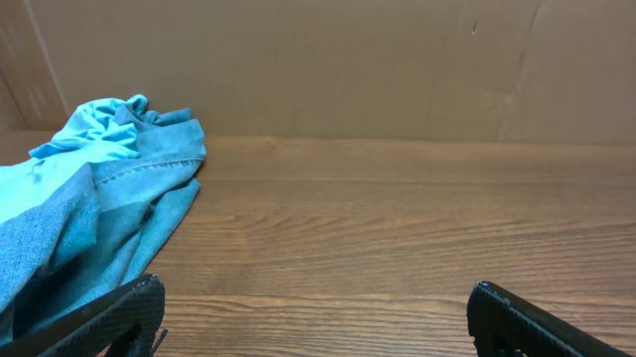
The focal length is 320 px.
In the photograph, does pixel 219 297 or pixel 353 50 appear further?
pixel 353 50

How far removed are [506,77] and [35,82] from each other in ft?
2.748

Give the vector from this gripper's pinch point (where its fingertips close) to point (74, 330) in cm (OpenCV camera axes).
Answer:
(-4.6, -0.4, -3.4)

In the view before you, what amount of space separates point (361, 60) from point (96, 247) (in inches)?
18.40

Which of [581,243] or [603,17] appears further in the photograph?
[603,17]

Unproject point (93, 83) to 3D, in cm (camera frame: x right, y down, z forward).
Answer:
(-39.7, -16.9, 56.4)

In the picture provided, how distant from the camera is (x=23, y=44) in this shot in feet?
1.742

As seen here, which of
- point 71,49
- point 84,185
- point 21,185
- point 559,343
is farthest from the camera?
point 71,49

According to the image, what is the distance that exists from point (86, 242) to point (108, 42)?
43.5cm

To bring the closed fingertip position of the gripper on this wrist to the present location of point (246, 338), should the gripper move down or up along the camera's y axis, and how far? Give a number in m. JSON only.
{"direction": "down", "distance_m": 0.096}

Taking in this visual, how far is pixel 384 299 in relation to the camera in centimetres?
29.8

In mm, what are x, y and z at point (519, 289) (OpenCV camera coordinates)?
(197, 108, 315)

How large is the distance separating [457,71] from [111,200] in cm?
56.5

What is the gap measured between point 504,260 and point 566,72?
441 millimetres

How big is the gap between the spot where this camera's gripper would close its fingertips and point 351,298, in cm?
21.9

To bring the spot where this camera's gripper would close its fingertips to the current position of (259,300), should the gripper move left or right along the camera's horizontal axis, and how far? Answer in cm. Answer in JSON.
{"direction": "left", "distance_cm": 5.3}

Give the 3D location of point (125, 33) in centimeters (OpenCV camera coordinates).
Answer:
(-31.8, -24.1, 52.6)

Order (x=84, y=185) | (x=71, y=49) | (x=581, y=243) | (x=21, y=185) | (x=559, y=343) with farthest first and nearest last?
(x=71, y=49), (x=21, y=185), (x=581, y=243), (x=84, y=185), (x=559, y=343)

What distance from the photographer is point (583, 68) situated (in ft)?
1.894

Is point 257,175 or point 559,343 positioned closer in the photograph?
point 559,343

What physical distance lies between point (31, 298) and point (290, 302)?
20.1 cm

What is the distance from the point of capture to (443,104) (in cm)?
60.0

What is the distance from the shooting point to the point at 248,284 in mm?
308

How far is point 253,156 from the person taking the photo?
0.544 meters

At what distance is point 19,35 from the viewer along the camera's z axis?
524 mm

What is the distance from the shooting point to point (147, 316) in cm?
8.7

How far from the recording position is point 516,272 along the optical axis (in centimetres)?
33.4
